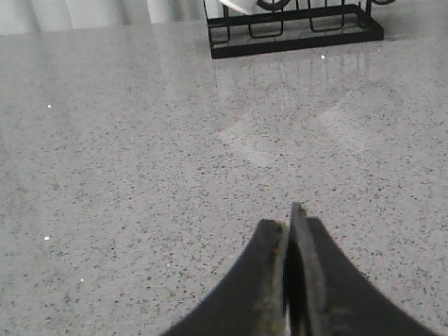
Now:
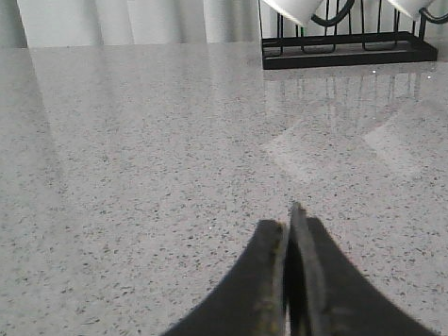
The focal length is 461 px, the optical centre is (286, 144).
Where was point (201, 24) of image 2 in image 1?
[143, 2]
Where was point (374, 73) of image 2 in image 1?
[323, 58]
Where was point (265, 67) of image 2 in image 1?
[213, 56]
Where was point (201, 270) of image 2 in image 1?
[159, 315]
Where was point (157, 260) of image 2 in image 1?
[115, 307]
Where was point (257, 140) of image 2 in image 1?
[209, 151]
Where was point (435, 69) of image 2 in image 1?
[382, 49]
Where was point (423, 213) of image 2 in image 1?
[368, 231]
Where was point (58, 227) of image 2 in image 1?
[14, 276]
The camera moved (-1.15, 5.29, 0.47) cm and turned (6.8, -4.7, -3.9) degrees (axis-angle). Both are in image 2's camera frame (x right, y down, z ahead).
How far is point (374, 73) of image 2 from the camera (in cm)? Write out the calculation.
Same point in image 1: (323, 58)
Lens distortion: small
Without the rotation = (323, 58) rotated by (-6.8, 4.7, 3.9) degrees = (365, 117)
Disparity in y = 117 - 73 = 44 px
Pixels from centre = 117 - 144 = -27 px
Depth = (focal length · move down - pixels from centre · move ahead) / disparity = (461 · 5.29 - (-27) · 0.47) / 44 = (2438.69 - (-12.69)) / 44 = 2451.38 / 44 = 55.7 cm
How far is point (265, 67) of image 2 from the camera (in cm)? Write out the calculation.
Same point in image 1: (213, 56)
Lens distortion: small
Without the rotation = (213, 56) rotated by (-6.8, 4.7, 3.9) degrees = (256, 109)
Disparity in y = 109 - 67 = 42 px
Pixels from centre = 109 - 144 = -35 px
Depth = (focal length · move down - pixels from centre · move ahead) / disparity = (461 · 5.29 - (-35) · 0.47) / 42 = (2438.69 - (-16.45)) / 42 = 2455.14 / 42 = 58.5 cm
